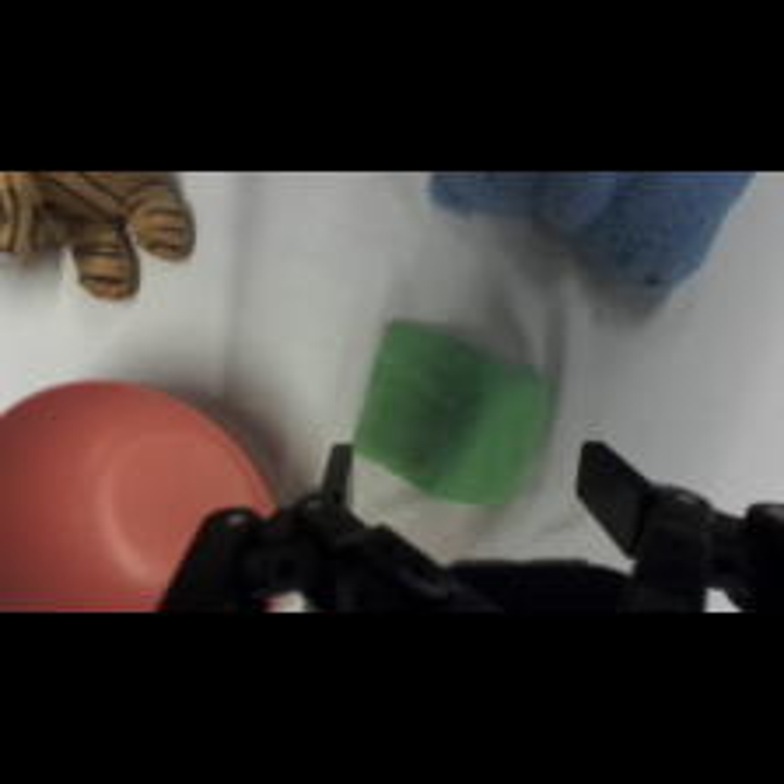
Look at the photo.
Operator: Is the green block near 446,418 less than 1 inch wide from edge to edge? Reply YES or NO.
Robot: NO
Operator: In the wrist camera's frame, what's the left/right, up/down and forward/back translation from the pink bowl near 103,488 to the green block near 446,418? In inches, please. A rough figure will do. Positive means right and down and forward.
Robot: 8, -2, -2
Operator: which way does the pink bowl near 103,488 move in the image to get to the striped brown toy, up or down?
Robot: up
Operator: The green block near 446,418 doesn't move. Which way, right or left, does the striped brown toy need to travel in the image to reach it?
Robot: right
